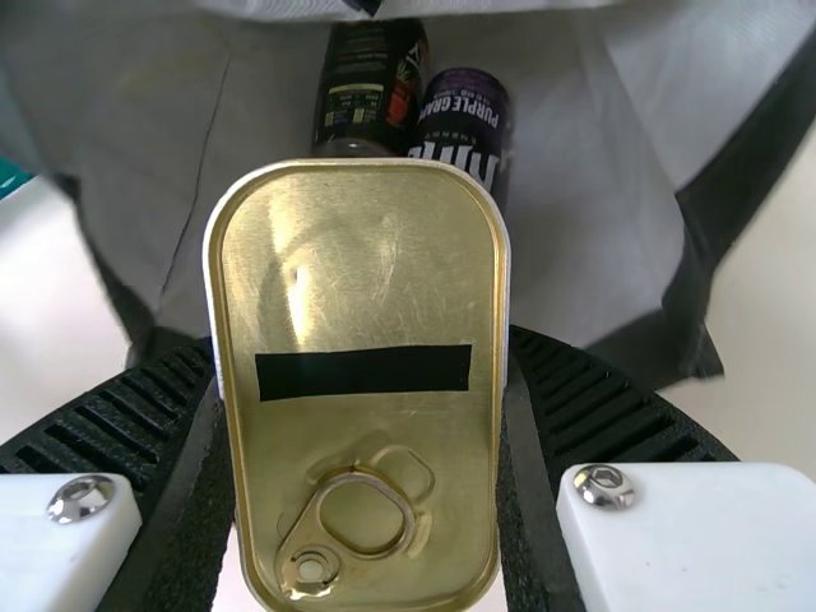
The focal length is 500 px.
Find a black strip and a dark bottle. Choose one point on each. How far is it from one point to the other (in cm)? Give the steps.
Black strip: at (362, 371), depth ≈ 9.5 cm
Dark bottle: at (370, 83), depth ≈ 30.0 cm
Difference across the image ≈ 14.7 cm
Depth difference = 30.0 - 9.5 = 20.5 cm
Distance = sqrt(difference across the image^2 + depth difference^2) = sqrt(14.7^2 + 20.5^2) = 25.2 cm
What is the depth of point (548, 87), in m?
0.35
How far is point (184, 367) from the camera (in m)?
0.10
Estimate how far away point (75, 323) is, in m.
0.35
